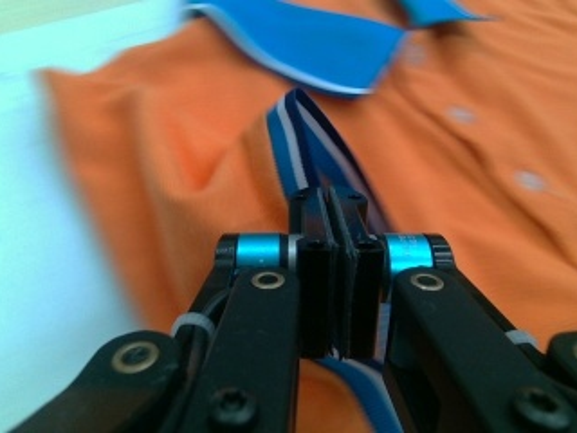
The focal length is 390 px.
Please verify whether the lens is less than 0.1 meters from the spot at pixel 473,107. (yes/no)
No.

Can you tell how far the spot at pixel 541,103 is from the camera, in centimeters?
Around 22.0 centimeters.

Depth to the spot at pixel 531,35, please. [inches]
Around 10.1 inches.

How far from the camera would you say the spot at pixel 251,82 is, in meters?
Around 0.201 meters.

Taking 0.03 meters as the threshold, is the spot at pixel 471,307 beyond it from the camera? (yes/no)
Yes.

